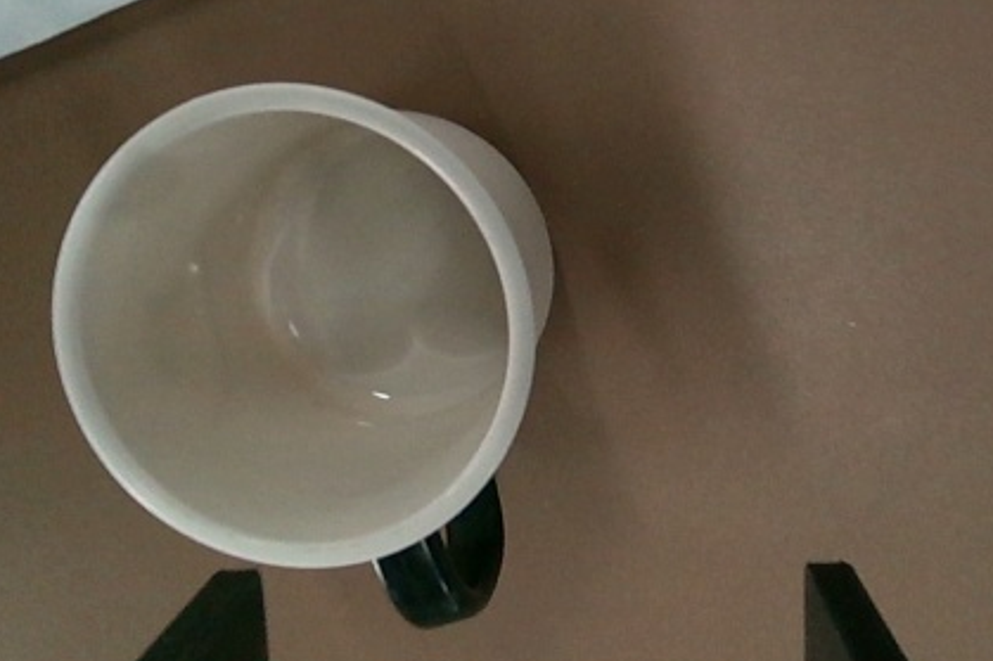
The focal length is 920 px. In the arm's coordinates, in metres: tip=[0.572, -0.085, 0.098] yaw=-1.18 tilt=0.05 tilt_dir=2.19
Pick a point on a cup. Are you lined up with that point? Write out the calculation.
Cup: at (299, 306)
Going straight down, the gripper lands at: (576, 405)
Error right in the picture: about -0.080 m
Error up in the picture: about 0.030 m
Picture right, in the arm's axes = (cos(yaw), sin(yaw)) = (cos(-1.18), sin(-1.18)) = (0.381, -0.925)
Picture up, in the arm's axes = (-sin(yaw), cos(yaw)) = (0.925, 0.381)
Move = error right * picture right + error up * picture up = -0.080 * (0.381, -0.925) + 0.030 * (0.925, 0.381) = (-0.003, 0.085) m
New position = tip + move = (0.572, -0.085) + (-0.003, 0.085) = (0.569, 0.000) m
Distance to move = sqrt((-0.003)^2 + 0.085^2) = 0.085 m
Lined up (within 0.02 m)? 0.085 >= 0.02, so no
